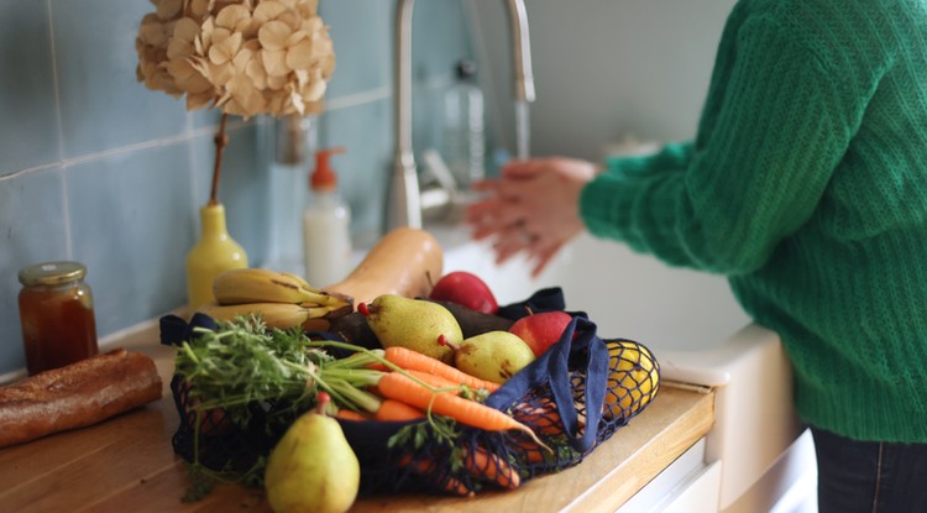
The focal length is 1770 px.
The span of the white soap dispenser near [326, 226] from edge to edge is 0.06 m.
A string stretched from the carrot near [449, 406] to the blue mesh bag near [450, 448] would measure 0.04 m.
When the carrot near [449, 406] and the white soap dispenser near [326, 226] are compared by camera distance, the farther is the white soap dispenser.
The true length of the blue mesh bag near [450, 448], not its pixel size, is 0.42 m.
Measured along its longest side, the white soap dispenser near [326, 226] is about 0.16 m.
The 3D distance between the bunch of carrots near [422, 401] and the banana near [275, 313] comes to 0.24 m.
